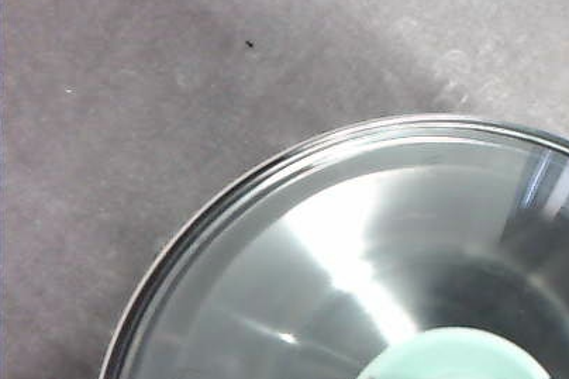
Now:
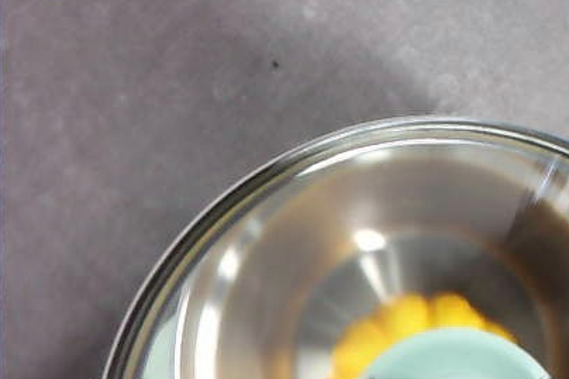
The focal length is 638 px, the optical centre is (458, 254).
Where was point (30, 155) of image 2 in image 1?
out of view
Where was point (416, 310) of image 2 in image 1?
out of view
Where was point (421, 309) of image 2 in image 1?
out of view
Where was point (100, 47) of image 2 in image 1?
[41, 30]
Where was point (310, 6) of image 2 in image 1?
out of view
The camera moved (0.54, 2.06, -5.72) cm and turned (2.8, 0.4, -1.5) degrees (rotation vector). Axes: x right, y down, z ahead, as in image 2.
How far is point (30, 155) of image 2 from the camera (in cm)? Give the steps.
Match in image 1: out of view, so can't triangulate
Depth by eye ≈ 35.4 cm
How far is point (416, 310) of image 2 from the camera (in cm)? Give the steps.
Match in image 1: out of view, so can't triangulate
Depth by eye ≈ 18.4 cm
